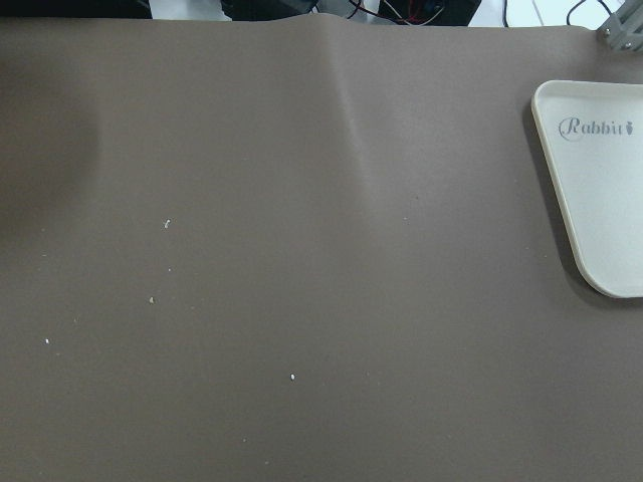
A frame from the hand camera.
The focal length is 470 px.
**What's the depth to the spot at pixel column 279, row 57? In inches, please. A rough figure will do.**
It's about 17 in away.

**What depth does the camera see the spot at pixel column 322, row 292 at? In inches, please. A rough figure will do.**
14 in.

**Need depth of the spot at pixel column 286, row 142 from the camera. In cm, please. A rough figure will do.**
Around 40 cm.

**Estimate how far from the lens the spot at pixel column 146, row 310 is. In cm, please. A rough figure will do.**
Roughly 33 cm from the viewpoint.

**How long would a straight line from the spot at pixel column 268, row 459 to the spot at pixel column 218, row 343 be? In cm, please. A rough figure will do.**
About 8 cm.

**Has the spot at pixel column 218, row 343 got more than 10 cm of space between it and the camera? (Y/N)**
Y.

